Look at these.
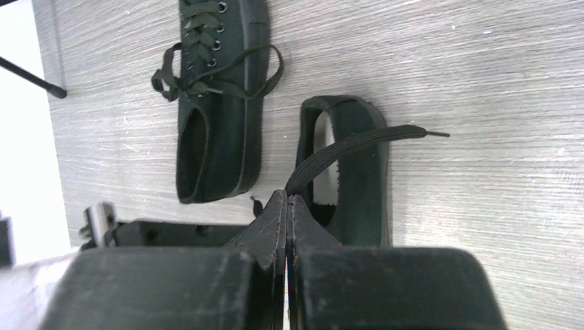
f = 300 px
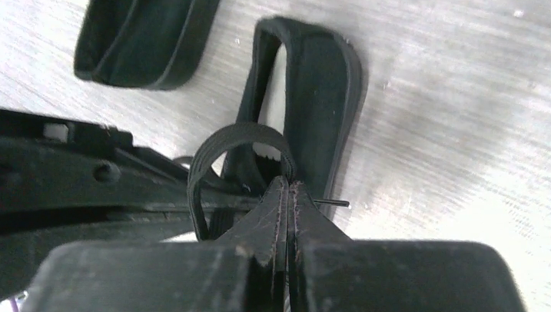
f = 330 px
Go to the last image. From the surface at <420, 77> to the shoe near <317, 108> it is 68 mm.
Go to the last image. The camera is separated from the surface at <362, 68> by 210 mm.
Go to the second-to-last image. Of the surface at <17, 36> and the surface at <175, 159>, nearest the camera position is the surface at <175, 159>.
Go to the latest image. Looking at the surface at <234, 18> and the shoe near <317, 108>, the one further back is the surface at <234, 18>.
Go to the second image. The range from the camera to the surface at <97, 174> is 136 mm.
